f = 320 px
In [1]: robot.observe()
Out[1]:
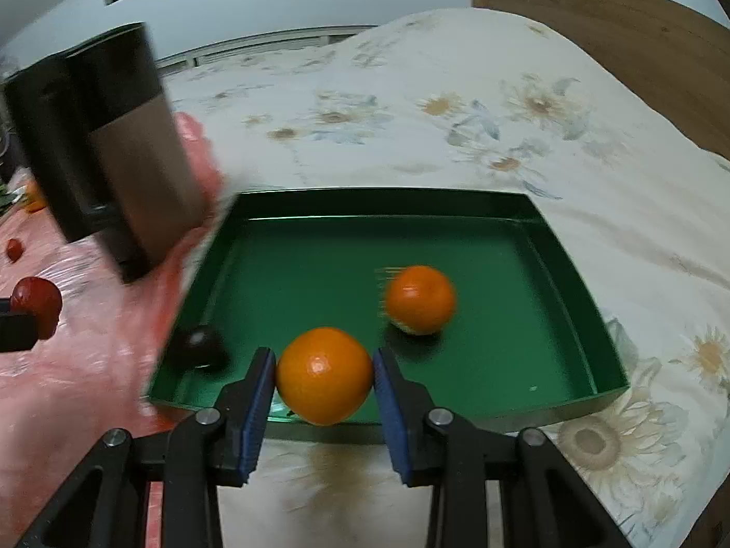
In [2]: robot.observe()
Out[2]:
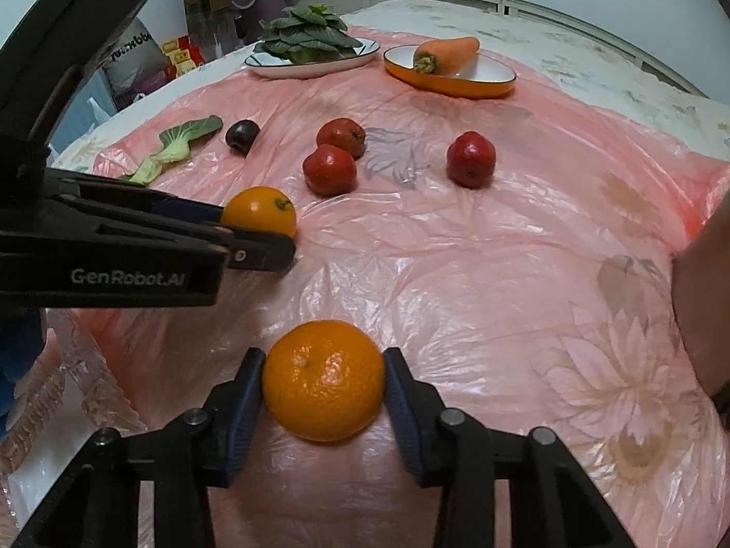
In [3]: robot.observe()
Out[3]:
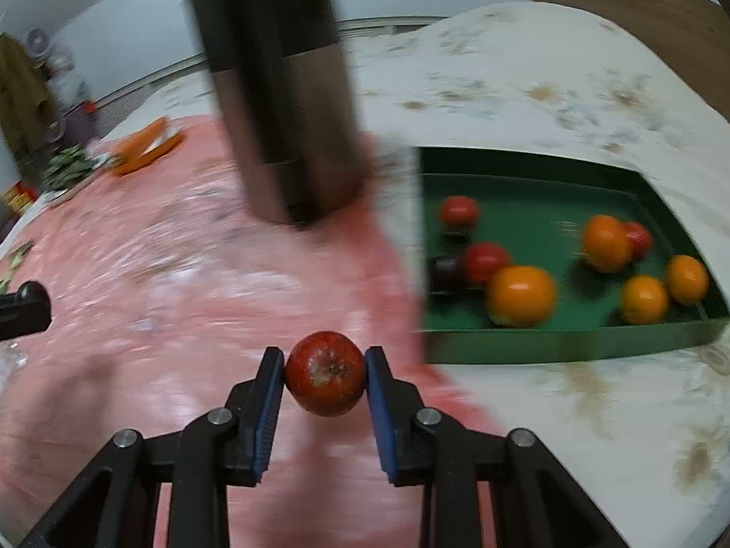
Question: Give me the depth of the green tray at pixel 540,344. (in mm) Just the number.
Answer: 142

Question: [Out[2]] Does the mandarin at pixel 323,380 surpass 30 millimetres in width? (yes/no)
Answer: yes

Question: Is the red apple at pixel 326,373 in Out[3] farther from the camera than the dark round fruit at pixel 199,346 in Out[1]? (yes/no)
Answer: no

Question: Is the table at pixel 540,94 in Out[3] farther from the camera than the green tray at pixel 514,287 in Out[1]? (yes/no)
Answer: yes

